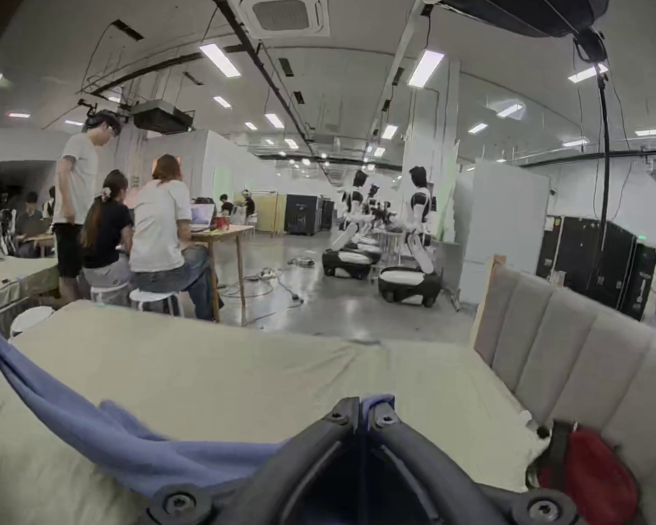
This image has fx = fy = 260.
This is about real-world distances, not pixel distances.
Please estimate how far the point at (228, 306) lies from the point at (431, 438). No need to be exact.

7 feet

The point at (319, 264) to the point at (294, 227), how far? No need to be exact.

12 feet

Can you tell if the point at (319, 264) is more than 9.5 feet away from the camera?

yes

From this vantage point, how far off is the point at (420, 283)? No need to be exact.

8 feet

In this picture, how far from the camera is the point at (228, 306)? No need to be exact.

8 feet

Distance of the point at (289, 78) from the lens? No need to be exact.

20 feet

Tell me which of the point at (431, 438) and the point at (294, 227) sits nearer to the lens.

the point at (431, 438)

